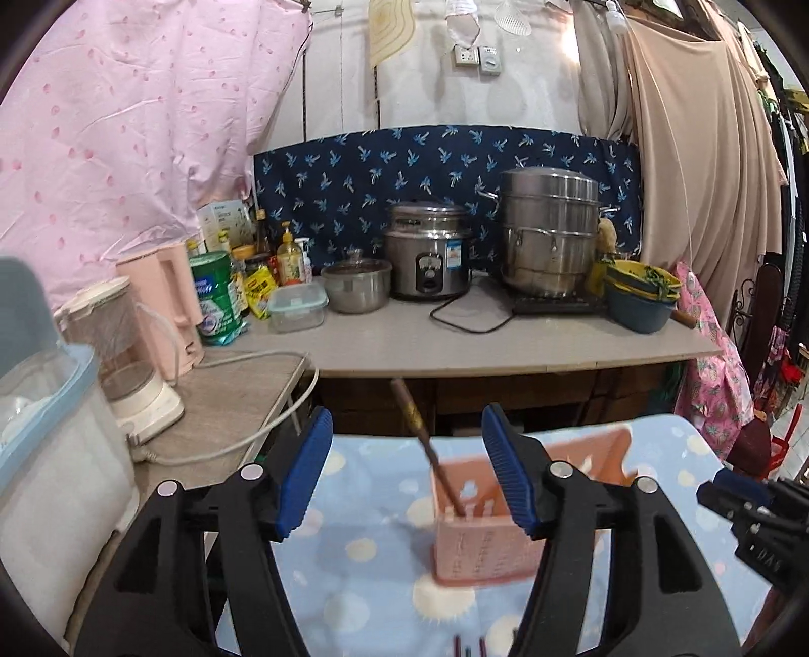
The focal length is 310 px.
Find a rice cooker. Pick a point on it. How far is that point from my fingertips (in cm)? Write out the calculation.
Where the fingertips would meet: at (405, 408), depth ≈ 13.1 cm
Rice cooker: at (430, 252), depth ≈ 78.4 cm
Forward = object depth - fingertip depth = 78.4 - 13.1 = 65.3 cm
Right of the fingertips ≈ 6.4 cm
Down from the fingertips ≈ -22.8 cm
Straight-line distance = sqrt(forward^2 + right^2 + down^2) = sqrt(65.3^2 + 6.4^2 + (-22.8)^2) = 69.5 cm
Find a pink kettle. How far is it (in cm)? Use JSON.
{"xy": [167, 302], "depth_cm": 43.9}
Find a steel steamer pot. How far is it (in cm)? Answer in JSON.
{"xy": [550, 233], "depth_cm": 65.2}
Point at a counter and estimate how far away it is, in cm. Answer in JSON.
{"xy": [505, 344], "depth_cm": 62.6}
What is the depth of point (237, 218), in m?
0.92
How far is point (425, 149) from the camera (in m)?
0.91
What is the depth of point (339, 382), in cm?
70.5
